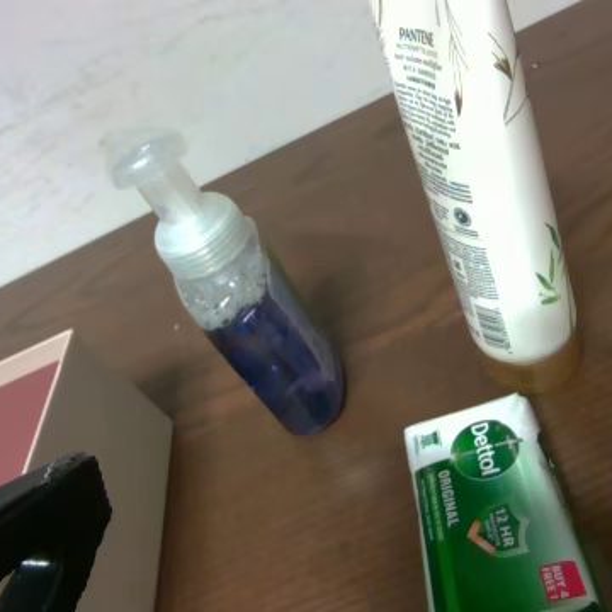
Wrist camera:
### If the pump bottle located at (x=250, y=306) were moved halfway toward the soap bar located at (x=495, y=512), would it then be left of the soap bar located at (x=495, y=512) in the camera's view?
Yes.

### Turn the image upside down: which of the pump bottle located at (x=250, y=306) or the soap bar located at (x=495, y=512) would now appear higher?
The soap bar.

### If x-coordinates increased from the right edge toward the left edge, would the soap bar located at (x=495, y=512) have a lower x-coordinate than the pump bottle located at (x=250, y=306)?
Yes.

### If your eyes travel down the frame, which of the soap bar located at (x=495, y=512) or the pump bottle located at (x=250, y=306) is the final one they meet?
The soap bar.

